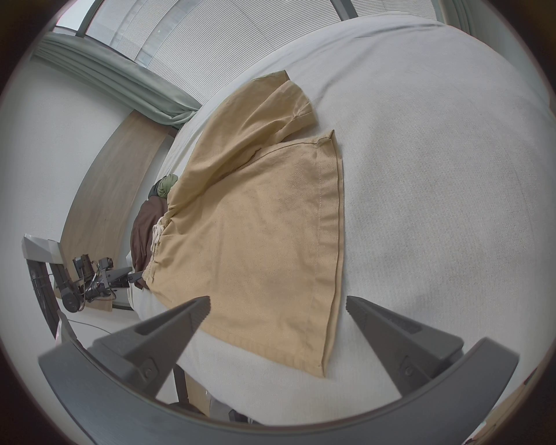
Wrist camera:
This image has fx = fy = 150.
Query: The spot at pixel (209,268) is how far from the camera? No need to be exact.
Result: Around 21 centimeters.
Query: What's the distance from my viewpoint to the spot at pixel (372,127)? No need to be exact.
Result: Around 13 centimeters.
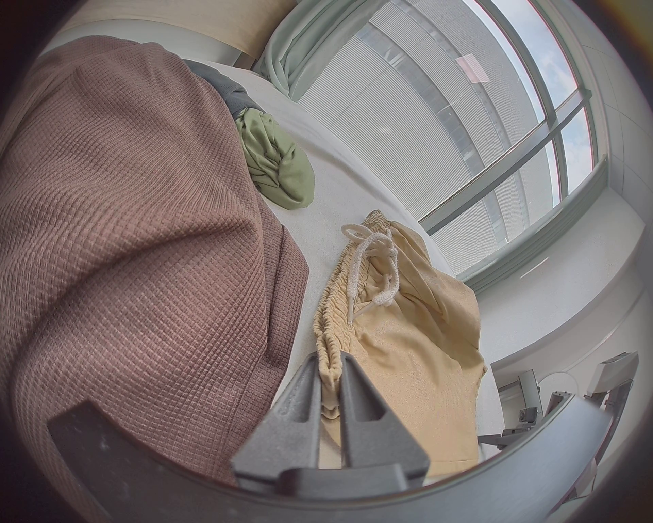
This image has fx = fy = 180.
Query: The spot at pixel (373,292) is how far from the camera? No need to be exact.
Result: Around 15 centimeters.
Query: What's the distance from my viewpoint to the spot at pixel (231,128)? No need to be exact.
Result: Around 11 centimeters.
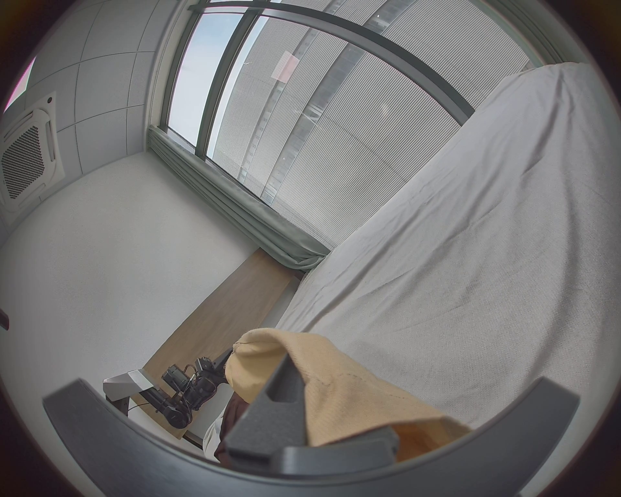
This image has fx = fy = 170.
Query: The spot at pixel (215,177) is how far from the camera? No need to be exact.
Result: Around 127 centimeters.
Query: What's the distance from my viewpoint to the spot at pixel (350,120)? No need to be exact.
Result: Around 86 centimeters.
